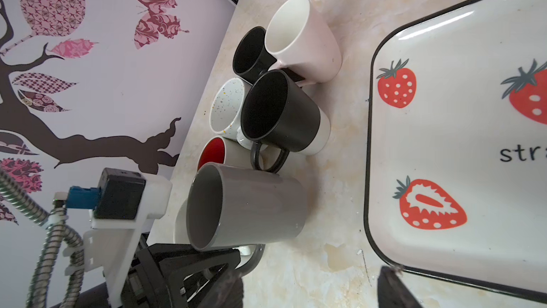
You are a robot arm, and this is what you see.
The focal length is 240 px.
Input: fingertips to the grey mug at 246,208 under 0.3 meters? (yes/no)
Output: Yes.
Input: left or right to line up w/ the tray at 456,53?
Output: Right!
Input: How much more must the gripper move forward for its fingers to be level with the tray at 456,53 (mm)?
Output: 215 millimeters from the fingertips.
